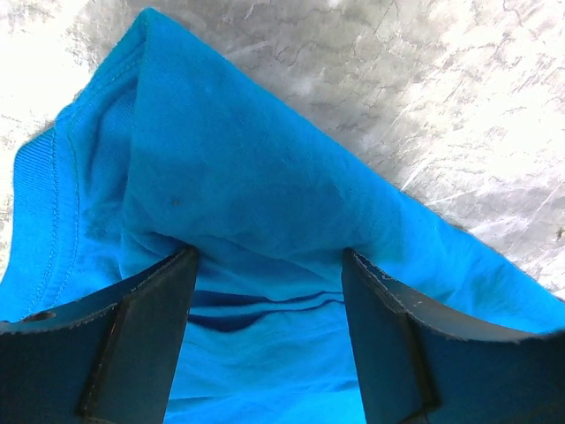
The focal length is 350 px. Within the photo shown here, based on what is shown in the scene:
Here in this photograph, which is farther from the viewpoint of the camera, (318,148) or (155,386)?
(318,148)

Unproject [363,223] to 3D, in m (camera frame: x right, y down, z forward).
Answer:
(0.035, 0.004, 0.146)

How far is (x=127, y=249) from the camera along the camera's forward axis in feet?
0.441

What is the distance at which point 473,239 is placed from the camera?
0.186 metres

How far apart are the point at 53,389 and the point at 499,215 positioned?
203mm

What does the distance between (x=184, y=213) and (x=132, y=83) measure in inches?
1.83

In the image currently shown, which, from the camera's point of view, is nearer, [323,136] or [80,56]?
[80,56]

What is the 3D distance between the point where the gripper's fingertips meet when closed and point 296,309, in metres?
0.043

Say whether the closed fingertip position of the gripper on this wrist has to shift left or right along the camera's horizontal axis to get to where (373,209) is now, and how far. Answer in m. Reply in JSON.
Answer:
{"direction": "right", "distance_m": 0.045}

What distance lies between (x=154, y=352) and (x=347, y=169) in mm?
92

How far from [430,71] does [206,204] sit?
9.7cm

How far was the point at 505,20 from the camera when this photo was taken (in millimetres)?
124

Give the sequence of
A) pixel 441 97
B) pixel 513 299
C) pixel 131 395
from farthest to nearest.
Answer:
pixel 513 299
pixel 441 97
pixel 131 395

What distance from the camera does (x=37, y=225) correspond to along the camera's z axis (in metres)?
0.126

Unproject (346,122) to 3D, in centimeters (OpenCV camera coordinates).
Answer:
(2.5, -3.5, 13.3)

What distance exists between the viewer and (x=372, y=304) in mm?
99

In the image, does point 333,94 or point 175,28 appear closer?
point 175,28

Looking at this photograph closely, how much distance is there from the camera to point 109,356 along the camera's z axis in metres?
0.077

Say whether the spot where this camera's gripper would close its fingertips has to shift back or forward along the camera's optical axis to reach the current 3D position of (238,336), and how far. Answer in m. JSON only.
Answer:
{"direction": "forward", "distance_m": 0.023}

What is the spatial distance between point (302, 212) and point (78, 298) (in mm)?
104

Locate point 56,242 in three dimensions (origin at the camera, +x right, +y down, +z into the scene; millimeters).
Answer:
(-86, 11, 131)

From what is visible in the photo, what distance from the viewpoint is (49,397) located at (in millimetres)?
61

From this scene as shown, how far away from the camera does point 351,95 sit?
0.418 ft

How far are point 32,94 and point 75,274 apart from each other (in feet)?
0.236

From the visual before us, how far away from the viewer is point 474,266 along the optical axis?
0.643 feet

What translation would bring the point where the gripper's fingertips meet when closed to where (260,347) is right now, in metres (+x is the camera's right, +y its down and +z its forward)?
(-0.005, 0.052, 0.031)

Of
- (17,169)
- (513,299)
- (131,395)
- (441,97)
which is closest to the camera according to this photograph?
(131,395)
